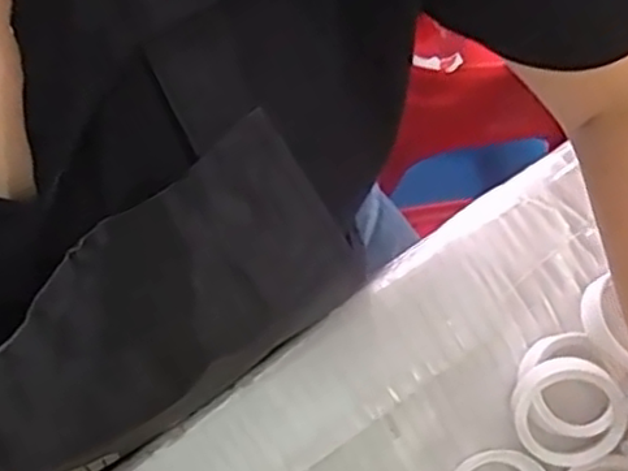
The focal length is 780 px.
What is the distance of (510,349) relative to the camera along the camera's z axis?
41.0cm

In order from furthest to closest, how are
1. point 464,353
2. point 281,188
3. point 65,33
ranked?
point 464,353
point 281,188
point 65,33

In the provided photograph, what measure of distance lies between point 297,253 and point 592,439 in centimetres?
20.7

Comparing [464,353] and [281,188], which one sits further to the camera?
[464,353]

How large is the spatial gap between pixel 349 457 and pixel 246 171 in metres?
0.196

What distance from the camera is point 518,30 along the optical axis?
0.300 m

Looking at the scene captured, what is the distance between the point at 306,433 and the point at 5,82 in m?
0.247

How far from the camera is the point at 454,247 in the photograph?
1.400 ft

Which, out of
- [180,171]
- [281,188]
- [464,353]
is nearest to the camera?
[180,171]

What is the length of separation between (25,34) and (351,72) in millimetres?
105

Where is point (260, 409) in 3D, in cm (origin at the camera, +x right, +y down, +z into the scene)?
(-2.8, 9.1, 39.3)

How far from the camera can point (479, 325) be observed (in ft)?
1.345

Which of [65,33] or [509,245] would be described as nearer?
[65,33]

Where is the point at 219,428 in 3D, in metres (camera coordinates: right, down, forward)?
(-0.049, 0.100, 0.390)

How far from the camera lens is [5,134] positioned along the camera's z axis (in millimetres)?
211

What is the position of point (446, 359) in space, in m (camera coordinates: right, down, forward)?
(0.068, 0.066, 0.404)

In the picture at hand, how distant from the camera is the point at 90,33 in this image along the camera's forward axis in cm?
18.9

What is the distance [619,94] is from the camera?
1.028 feet

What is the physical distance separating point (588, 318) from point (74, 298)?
0.902 ft

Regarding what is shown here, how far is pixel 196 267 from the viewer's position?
0.254m

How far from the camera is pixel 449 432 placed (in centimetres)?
39.7

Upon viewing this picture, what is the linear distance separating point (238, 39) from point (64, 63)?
0.054 meters
